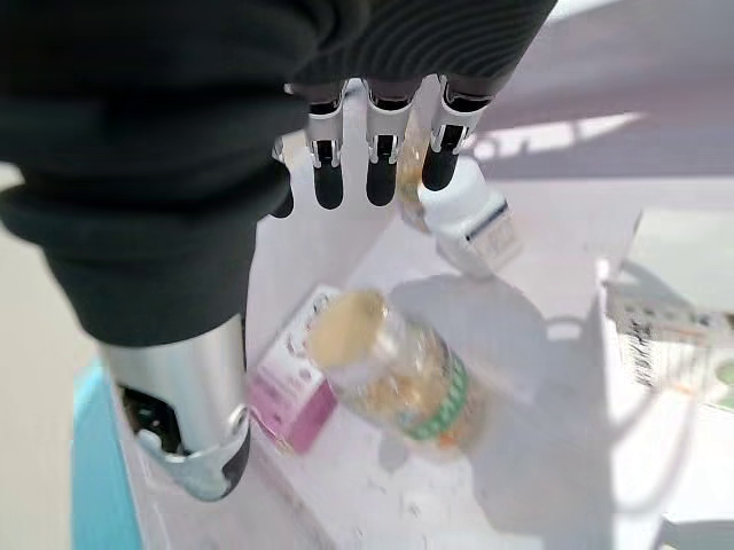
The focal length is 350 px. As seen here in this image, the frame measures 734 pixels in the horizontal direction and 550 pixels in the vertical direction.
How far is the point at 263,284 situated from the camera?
27.1 cm

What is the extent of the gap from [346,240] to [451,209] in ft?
0.359

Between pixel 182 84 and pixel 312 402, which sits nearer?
pixel 182 84

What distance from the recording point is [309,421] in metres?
0.212

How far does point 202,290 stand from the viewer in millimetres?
60

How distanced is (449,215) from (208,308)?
0.175 metres

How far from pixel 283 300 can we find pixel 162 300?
223 millimetres

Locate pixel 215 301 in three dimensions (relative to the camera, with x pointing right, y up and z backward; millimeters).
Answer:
(-26, -4, -63)

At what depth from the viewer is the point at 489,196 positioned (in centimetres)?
21.1

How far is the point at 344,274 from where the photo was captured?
0.285m

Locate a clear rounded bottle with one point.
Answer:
[393, 363]

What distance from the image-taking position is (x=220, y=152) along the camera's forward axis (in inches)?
2.03

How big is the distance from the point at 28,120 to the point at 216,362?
0.150 ft

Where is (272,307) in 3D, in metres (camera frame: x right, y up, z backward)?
(-0.070, -0.023, -0.275)

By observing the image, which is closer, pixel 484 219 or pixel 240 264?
pixel 240 264

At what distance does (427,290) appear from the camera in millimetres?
230

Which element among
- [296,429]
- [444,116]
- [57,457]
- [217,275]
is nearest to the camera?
[217,275]

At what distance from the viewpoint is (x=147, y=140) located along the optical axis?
46 millimetres
